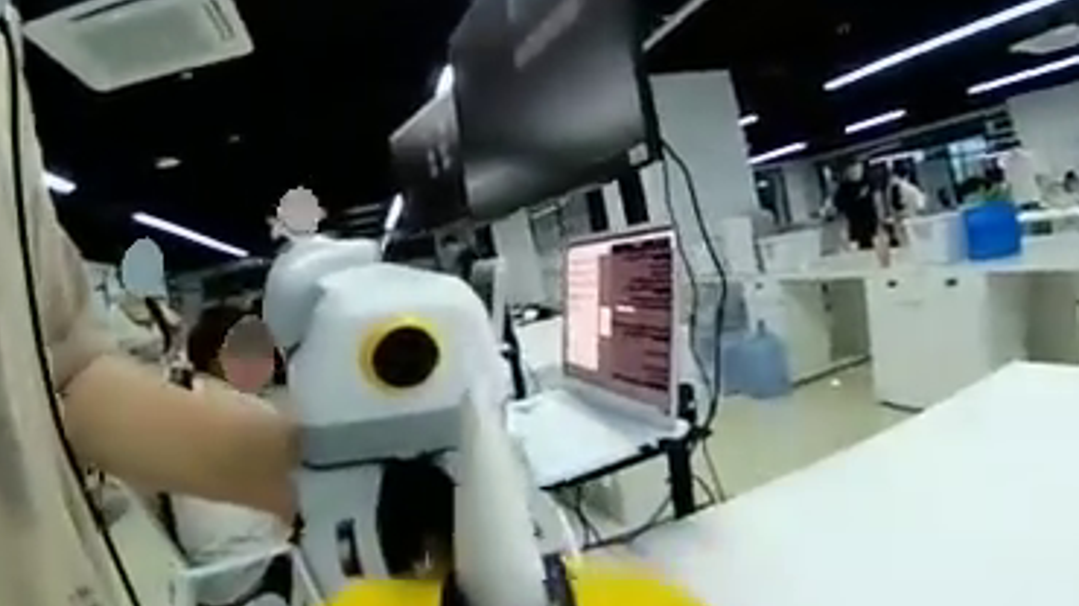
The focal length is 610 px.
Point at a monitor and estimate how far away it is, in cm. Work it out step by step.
Location: (619, 278)
Opposite edges: (619, 234), (619, 394)
Span in pixels = 394 − 234 = 160 px
True span ≈ 21.5 cm
Distance = focal length × true span / span in pixels = 610 × 21.5 / 160 = 82.0 cm
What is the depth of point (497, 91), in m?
0.858
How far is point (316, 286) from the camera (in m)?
0.210
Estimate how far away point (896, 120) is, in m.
4.544
